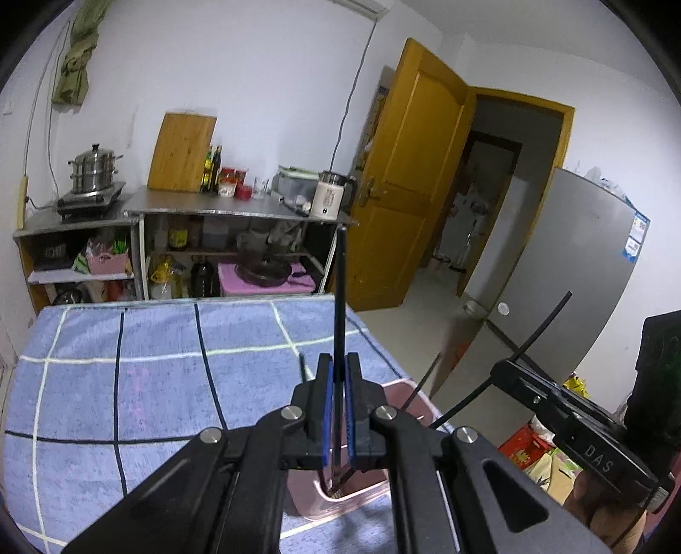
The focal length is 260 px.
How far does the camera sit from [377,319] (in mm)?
1969

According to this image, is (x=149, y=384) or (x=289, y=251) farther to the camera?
(x=289, y=251)

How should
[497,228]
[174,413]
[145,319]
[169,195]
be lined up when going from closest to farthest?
[174,413]
[145,319]
[169,195]
[497,228]

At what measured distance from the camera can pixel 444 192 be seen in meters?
1.764

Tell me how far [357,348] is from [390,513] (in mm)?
328

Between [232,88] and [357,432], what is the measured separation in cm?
161.9

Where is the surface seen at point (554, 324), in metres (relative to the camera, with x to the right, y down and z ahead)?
(0.864, 0.127, 0.768)

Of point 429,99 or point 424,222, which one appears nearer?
point 429,99

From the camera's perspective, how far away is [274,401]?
36.5cm

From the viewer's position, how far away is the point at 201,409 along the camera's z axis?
0.307m

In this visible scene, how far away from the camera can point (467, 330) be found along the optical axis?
89.05 inches

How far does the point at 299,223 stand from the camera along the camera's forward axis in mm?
1550

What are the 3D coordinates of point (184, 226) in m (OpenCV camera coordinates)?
(-0.833, -0.362, 1.235)

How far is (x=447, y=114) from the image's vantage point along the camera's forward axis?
1355mm

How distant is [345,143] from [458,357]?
1752 mm

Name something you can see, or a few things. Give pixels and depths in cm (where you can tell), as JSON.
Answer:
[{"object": "blue checked cloth", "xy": [127, 384], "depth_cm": 28.6}, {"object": "steel shelf", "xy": [238, 209], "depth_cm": 110.3}, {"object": "black chopstick", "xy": [339, 298]}, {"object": "yellow door", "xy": [408, 171], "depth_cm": 148.9}, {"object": "pink utensil holder", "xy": [408, 396]}, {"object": "grey fridge", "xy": [587, 264]}]

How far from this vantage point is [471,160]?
2872 mm

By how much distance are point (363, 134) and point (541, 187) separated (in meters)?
1.939
